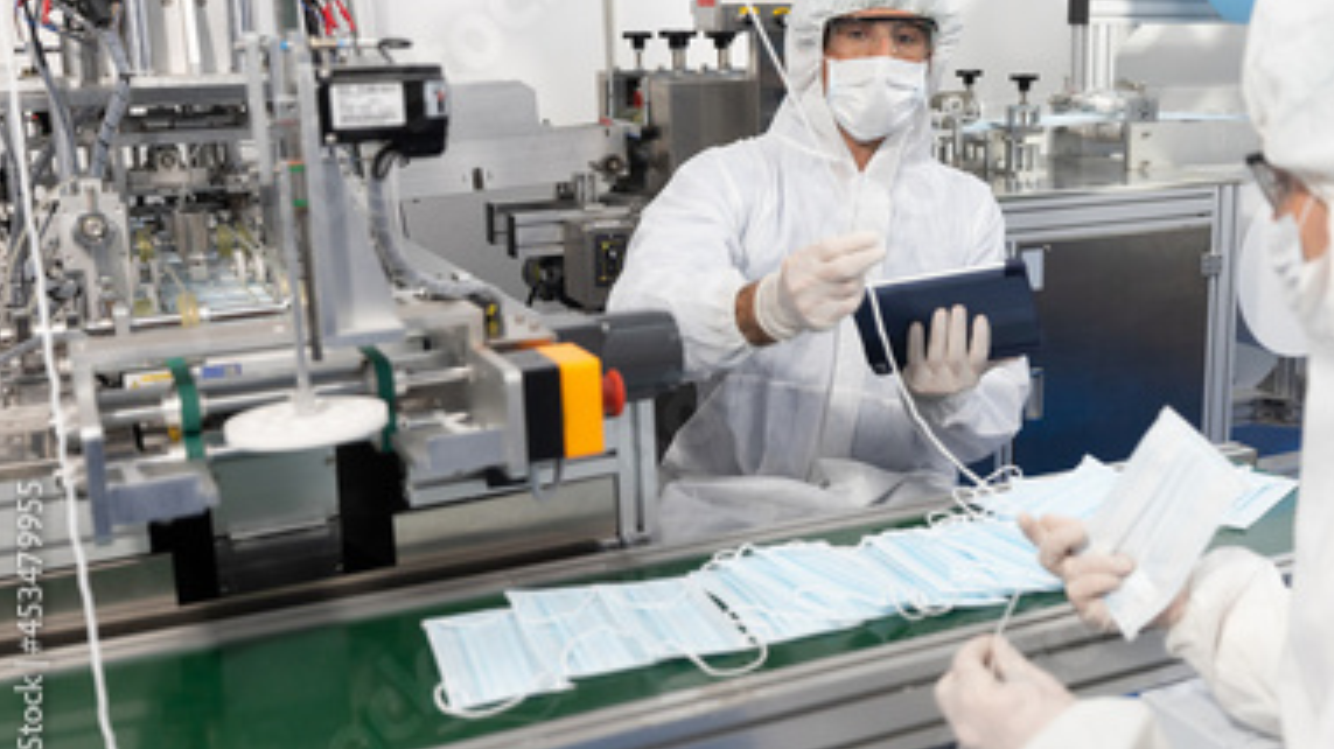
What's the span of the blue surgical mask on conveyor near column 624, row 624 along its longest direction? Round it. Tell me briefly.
around 0.2m
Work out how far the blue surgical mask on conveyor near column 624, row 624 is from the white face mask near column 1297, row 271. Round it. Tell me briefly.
0.7m or so.
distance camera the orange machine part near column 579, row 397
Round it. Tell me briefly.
About 1.4m from the camera.
